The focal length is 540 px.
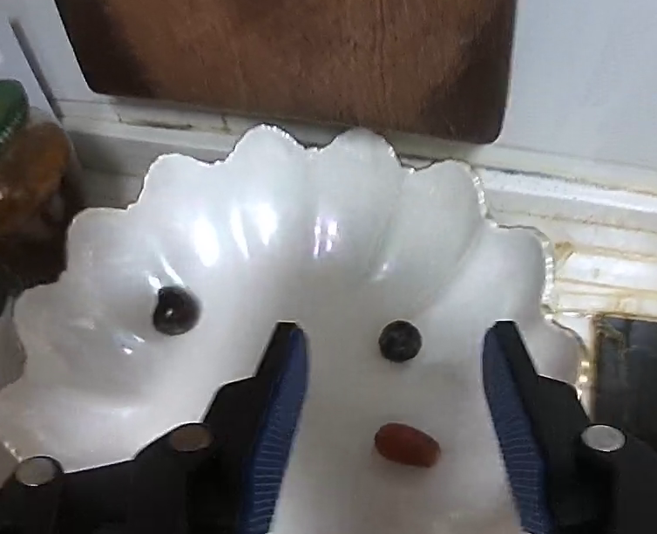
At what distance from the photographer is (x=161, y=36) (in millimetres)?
264

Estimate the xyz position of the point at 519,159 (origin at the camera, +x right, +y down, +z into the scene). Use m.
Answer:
(0.110, -0.061, 0.292)

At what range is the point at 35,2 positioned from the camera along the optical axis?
31.4 centimetres

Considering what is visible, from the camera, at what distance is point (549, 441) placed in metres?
0.081

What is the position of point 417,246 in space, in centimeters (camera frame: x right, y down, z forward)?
(5.0, -1.1, 30.0)

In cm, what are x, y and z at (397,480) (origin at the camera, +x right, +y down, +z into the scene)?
(3.0, 10.3, 24.3)

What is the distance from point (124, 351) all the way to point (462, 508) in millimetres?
203

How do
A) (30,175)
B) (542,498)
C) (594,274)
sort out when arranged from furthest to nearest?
(594,274), (30,175), (542,498)

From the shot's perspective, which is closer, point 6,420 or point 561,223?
point 6,420

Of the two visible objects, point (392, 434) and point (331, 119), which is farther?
point (331, 119)

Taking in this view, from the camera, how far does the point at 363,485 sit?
247 millimetres

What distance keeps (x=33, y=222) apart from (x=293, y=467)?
191 millimetres

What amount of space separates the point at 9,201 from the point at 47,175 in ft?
0.089

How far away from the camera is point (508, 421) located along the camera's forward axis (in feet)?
0.324

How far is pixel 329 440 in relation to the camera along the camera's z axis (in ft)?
0.865

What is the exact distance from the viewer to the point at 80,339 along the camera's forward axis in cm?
28.5

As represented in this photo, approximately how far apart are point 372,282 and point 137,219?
0.144 meters

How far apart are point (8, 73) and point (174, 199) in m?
0.180

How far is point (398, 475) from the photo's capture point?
0.245 metres

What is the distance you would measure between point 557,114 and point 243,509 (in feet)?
0.835

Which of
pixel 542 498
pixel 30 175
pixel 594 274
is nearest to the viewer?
pixel 542 498

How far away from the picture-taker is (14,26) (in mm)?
343

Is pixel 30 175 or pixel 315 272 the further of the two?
pixel 315 272
